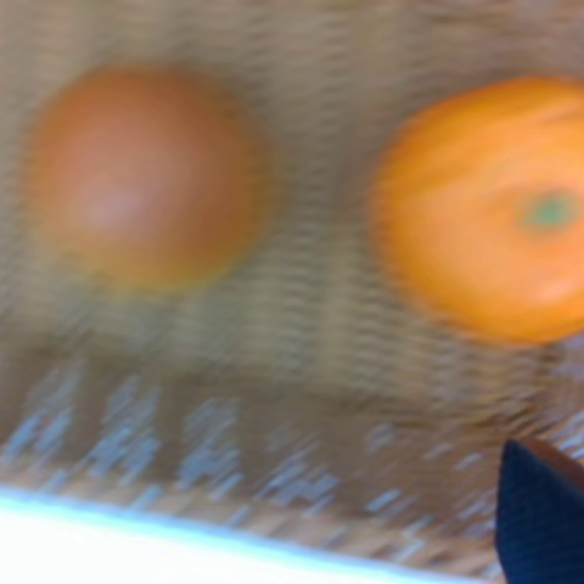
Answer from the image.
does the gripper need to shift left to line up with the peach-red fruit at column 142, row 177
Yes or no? Yes.
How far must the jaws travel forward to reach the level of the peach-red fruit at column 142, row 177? Approx. 3.9 in.
